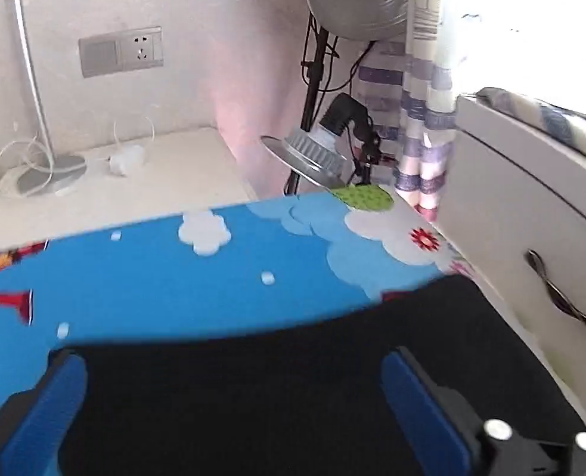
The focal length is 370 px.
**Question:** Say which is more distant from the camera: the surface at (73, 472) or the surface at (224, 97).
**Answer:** The surface at (224, 97).

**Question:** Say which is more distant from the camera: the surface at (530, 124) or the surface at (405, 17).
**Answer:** The surface at (405, 17).

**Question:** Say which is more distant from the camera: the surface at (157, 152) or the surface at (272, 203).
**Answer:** The surface at (157, 152).

